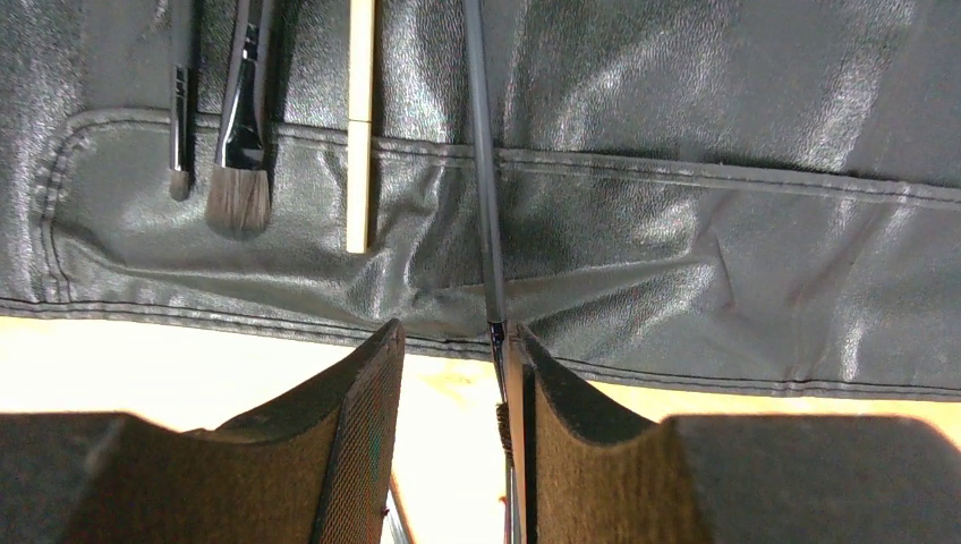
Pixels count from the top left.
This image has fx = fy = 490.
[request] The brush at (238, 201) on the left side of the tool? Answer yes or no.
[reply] yes
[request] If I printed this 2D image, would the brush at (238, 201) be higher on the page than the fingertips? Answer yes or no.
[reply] yes
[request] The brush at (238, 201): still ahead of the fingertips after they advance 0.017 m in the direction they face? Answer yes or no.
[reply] yes
